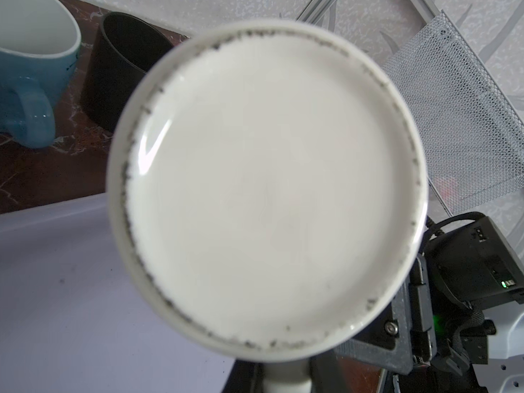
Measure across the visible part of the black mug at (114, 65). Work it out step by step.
Physical span ≈ 11.5 cm
Edges: (83, 109), (145, 22)
Span in pixels = √((145 − 83)² + (109 − 22)²) = 107 px
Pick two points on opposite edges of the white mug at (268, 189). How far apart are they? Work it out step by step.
Physical span ≈ 7.1 cm
Edges: (140, 82), (393, 295)
Span in pixels = √((393 − 140)² + (295 − 82)²) = 331 px
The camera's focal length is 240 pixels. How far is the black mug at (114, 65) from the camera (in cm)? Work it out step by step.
Depth = focal length × physical span / span in pixels = 240 × 11.5 / 107 = 25.8 cm
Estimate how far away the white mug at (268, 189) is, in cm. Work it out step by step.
Depth = focal length × physical span / span in pixels = 240 × 7.1 / 331 = 5.1 cm
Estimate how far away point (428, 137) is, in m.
0.595
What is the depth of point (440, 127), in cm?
57.7
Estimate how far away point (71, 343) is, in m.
0.186
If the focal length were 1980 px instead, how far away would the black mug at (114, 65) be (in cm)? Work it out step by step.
Depth = focal length × physical span / span in pixels = 1980 × 11.5 / 107 = 212.8 cm
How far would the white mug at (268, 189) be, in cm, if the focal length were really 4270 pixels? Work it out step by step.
Depth = focal length × physical span / span in pixels = 4270 × 7.1 / 331 = 91.6 cm
